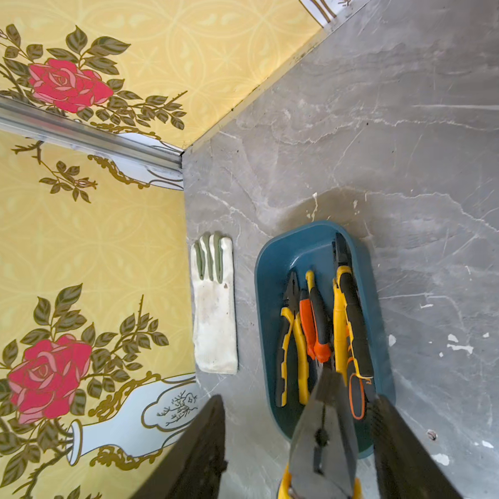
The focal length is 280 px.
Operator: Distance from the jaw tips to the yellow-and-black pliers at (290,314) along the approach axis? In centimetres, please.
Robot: 24.9 cm.
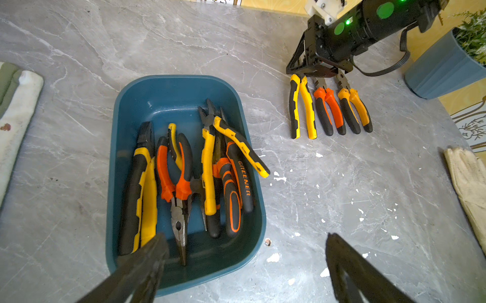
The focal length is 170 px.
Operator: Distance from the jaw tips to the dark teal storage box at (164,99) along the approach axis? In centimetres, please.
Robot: 20.8 cm.
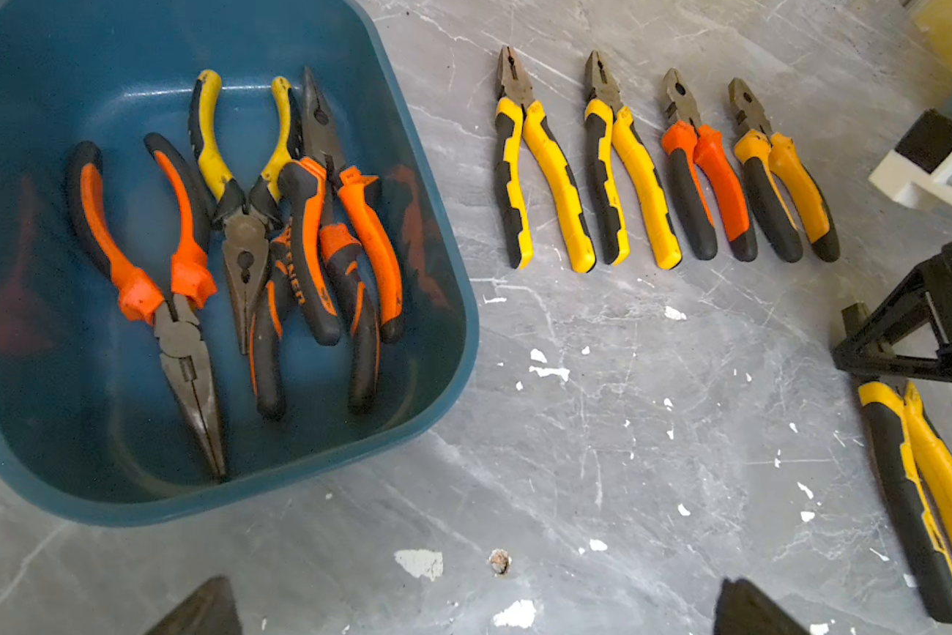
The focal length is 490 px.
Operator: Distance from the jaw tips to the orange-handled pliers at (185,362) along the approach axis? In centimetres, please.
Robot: 12.0 cm.
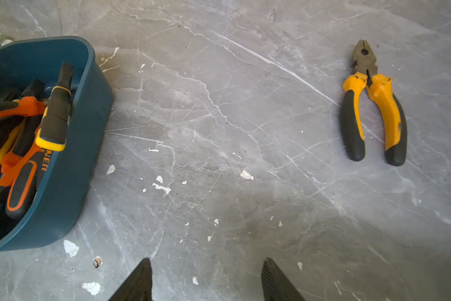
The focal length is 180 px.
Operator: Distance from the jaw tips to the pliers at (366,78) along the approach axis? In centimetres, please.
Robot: 17.8 cm.
